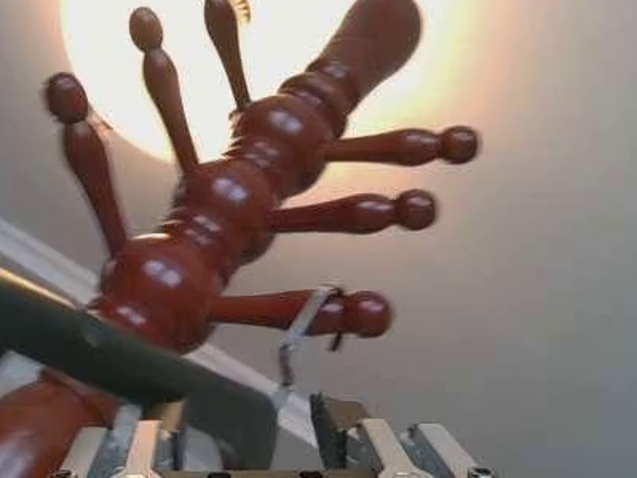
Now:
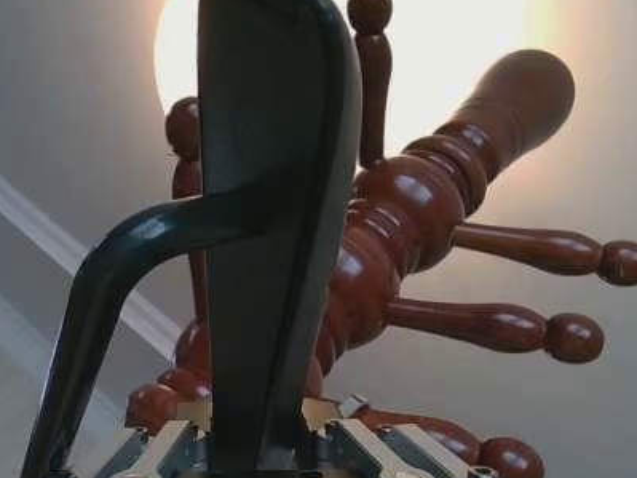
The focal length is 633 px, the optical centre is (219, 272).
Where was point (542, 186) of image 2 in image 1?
[444, 109]
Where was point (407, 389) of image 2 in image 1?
hidden
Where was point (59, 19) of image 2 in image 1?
out of view
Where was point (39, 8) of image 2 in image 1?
out of view
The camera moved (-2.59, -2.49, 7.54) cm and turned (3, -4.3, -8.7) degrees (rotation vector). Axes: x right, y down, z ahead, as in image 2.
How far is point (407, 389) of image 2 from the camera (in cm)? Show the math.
Match in image 1: hidden, so can't triangulate
Depth ≈ 215.3 cm
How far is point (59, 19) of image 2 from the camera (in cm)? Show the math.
Match in image 1: out of view, so can't triangulate
Depth ≈ 230.5 cm
